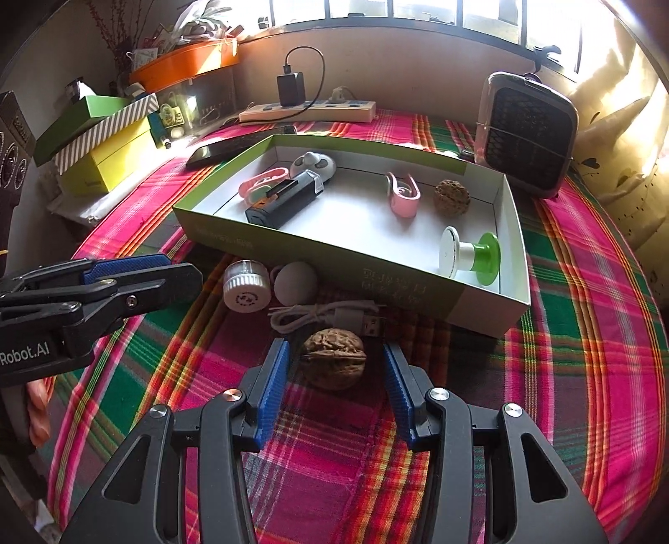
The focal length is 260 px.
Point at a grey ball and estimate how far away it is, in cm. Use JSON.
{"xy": [296, 282], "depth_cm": 13.4}
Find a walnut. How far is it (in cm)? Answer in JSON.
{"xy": [452, 196], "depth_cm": 17.5}
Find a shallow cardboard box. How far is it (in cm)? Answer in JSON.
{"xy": [335, 251], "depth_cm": 12.7}
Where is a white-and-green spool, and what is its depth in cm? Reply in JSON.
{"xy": [468, 255], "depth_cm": 13.0}
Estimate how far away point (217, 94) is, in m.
0.450
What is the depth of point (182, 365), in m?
0.125
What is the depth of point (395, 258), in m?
0.165
